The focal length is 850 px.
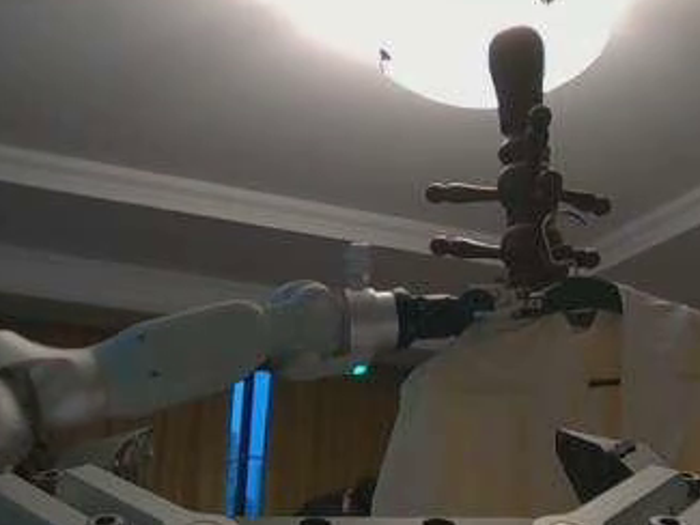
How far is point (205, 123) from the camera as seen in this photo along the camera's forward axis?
3.344 meters

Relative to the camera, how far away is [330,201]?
3.987m

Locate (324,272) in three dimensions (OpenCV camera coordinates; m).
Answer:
(-0.140, 0.049, 4.435)

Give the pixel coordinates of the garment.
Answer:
(696, 396)

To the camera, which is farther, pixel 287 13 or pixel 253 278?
pixel 253 278

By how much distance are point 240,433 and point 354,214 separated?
186.0cm

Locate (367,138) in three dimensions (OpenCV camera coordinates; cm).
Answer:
(6.6, -50.3, 342.1)

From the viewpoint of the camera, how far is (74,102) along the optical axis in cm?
321.1

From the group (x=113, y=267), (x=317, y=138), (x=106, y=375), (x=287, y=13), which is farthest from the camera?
(x=113, y=267)

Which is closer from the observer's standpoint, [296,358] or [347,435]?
[296,358]

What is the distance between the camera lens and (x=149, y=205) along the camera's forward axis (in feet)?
12.466

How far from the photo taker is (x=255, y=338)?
0.887 metres

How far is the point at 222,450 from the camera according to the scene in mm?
5176

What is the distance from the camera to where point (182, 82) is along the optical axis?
3054mm

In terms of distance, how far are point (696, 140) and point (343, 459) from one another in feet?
9.969

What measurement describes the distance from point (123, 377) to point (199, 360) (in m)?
0.078

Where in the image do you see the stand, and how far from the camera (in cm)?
(515, 181), 115.8 cm

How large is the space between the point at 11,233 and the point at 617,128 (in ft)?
9.557

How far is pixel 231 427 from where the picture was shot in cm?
523.7
